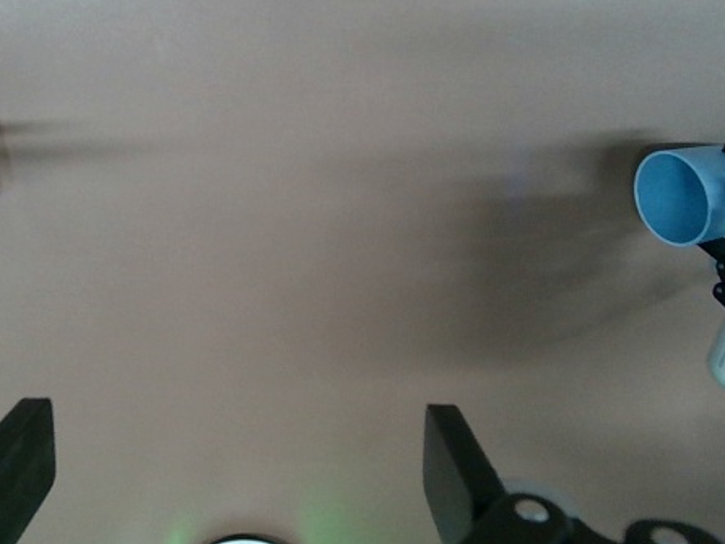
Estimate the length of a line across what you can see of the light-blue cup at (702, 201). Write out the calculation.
Real size ~ 7.1 cm
Opposite edges: (688, 148), (712, 237)
Size in pixels = sqrt((712 - 688)**2 + (237 - 148)**2) = 92 px
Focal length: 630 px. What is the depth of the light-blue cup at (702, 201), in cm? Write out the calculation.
Depth = focal length * real size / size in pixels = 630 * 7.1 / 92 = 48.6 cm
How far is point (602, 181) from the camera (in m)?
0.555
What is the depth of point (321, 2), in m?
0.504
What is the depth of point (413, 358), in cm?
61.2
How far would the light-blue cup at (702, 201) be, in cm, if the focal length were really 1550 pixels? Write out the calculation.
Depth = focal length * real size / size in pixels = 1550 * 7.1 / 92 = 119.6 cm
